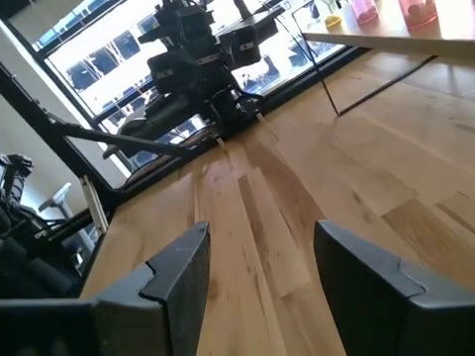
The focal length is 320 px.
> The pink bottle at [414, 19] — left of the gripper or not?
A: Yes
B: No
B
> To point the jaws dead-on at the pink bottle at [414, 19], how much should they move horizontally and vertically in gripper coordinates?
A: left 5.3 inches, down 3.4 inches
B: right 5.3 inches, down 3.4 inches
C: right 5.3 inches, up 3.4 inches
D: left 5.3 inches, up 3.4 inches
C
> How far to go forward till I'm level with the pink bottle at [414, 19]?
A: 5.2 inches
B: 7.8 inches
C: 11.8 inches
B
